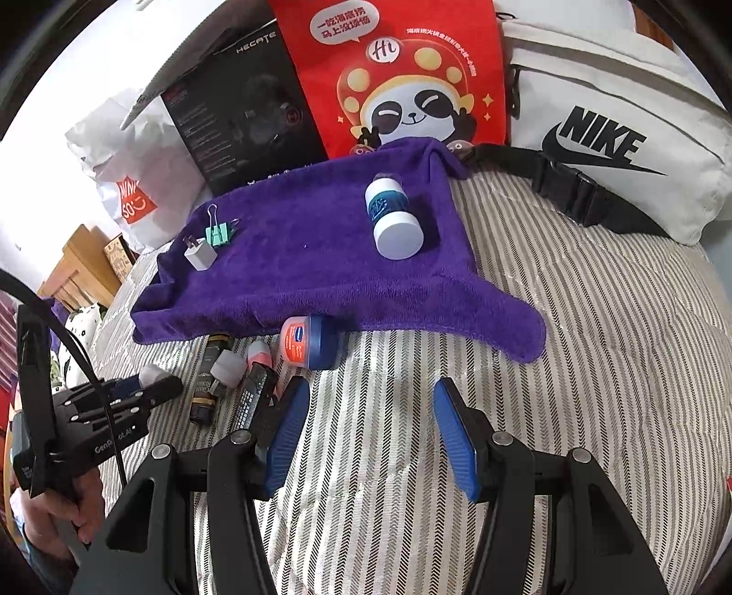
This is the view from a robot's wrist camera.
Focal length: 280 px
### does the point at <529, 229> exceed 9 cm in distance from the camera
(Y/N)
Y

